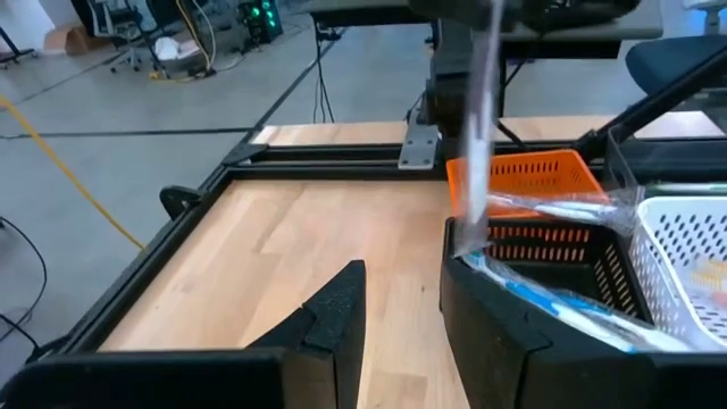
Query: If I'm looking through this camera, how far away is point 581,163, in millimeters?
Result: 409 millimeters or so.
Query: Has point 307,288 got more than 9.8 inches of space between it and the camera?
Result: yes
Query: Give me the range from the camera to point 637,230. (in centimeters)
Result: 30.1 centimeters or so.
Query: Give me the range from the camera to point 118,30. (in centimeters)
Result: It's roughly 400.7 centimeters from the lens.
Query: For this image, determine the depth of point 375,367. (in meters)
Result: 0.326 meters, roughly.
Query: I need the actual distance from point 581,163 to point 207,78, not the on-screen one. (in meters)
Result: The distance is about 4.079 meters.
